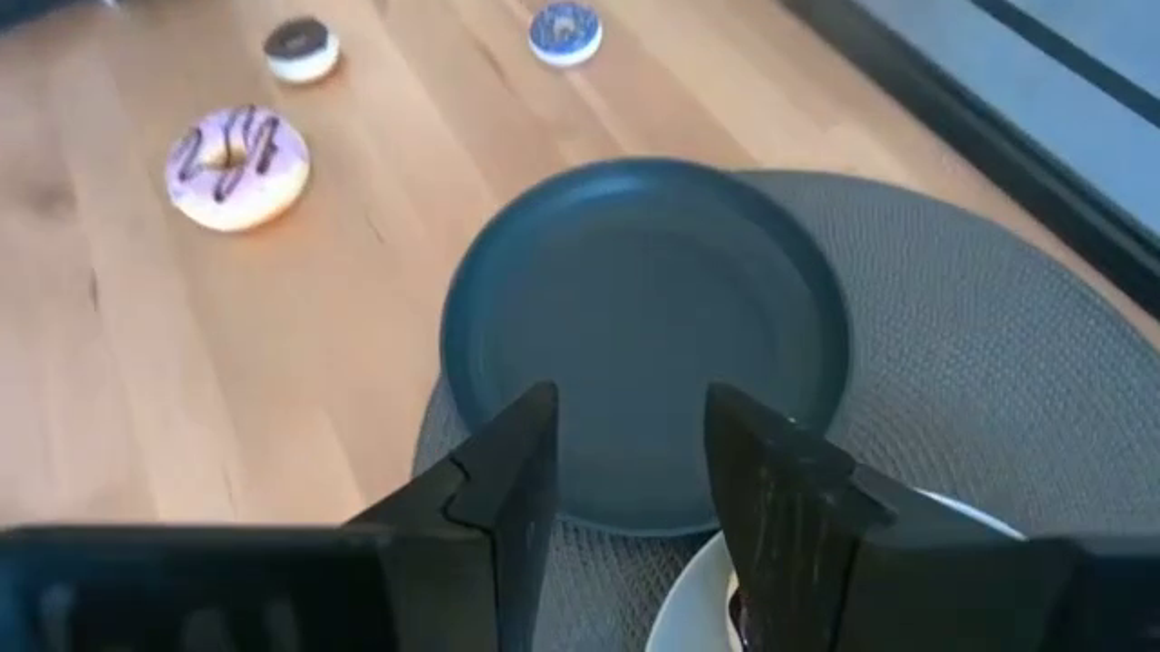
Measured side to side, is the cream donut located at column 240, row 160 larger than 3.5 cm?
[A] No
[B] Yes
[B] Yes
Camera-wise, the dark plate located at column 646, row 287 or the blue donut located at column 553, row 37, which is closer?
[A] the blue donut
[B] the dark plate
[B] the dark plate
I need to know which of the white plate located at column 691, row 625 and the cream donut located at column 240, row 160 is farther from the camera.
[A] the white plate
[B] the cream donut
[B] the cream donut
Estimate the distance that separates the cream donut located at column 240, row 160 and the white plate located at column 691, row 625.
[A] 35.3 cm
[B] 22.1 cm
[A] 35.3 cm
